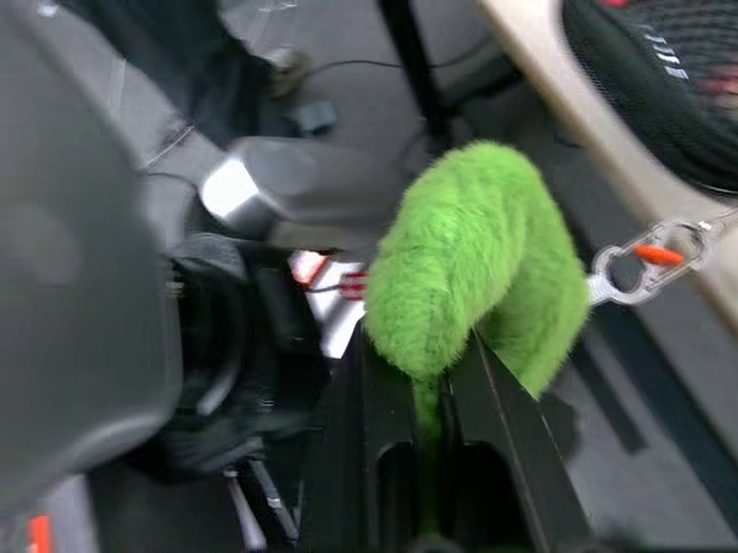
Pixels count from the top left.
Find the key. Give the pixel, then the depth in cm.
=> This image doesn't seem to have a key in it.
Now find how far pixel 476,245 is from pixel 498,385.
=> Around 2.2 centimeters.
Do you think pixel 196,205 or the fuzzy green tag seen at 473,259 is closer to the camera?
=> The fuzzy green tag seen at 473,259.
